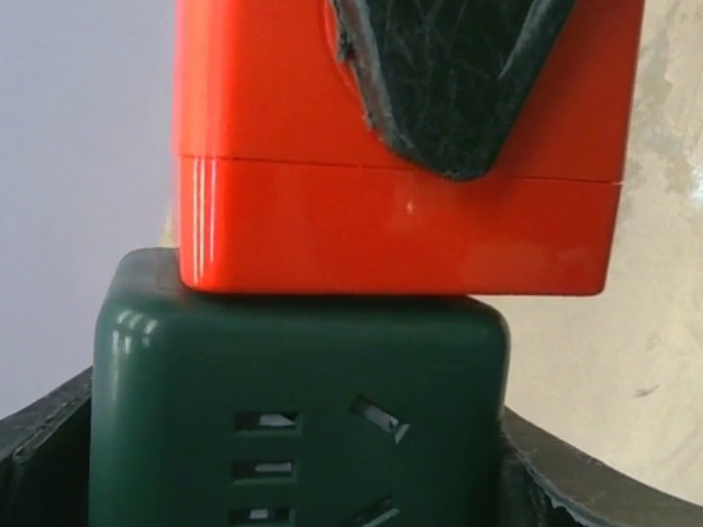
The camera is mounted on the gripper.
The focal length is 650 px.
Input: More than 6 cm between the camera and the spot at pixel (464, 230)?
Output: yes
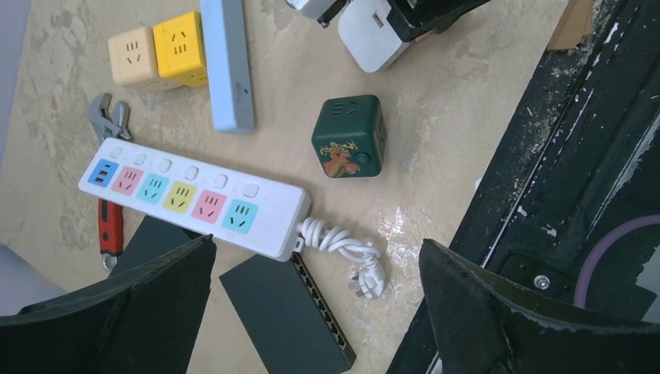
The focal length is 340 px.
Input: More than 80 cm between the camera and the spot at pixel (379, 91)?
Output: no
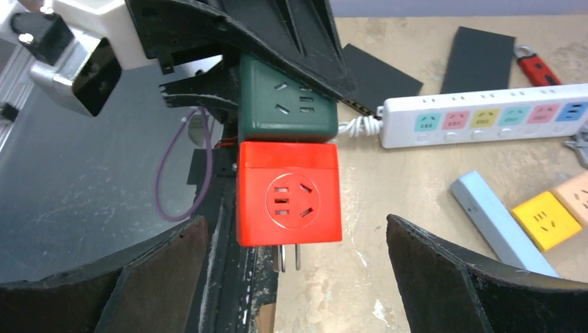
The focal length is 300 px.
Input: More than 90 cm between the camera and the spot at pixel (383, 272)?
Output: no
